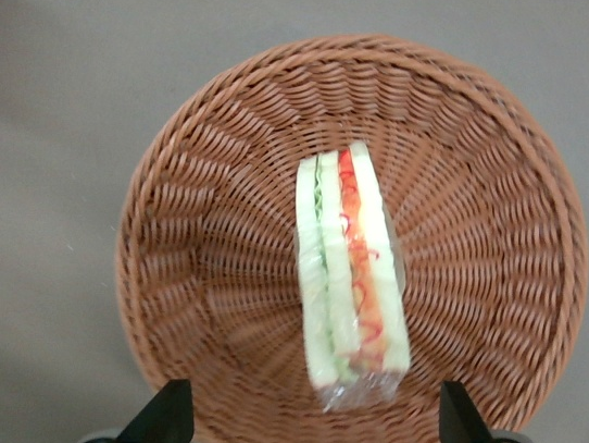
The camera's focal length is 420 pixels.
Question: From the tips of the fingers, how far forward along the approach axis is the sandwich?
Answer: 54 mm more.

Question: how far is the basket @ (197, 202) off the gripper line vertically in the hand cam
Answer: A correction of 65 mm up.

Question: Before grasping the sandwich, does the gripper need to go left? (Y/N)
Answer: N.

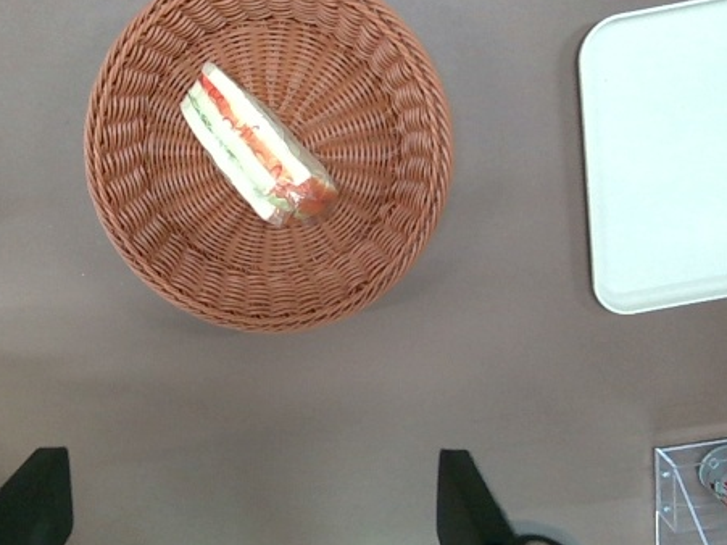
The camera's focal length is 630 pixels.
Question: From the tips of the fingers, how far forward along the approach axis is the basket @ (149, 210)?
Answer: 392 mm more.

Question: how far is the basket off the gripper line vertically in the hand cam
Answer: A correction of 30 mm up.

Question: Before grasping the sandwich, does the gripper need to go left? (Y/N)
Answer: Y.

